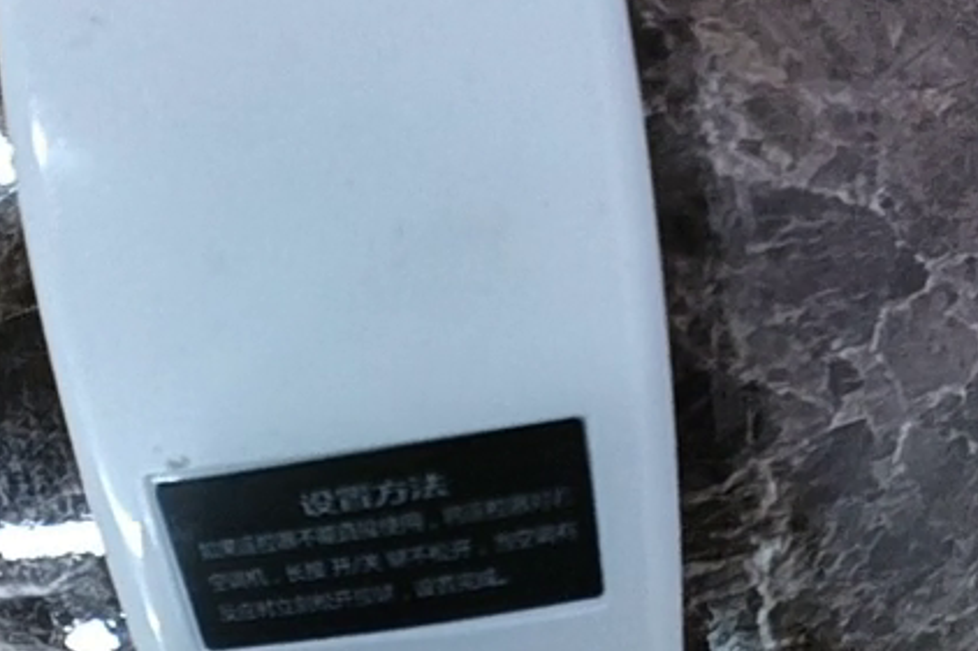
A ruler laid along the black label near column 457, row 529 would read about 3.6 cm.
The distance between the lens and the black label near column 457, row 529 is 6.6 cm.
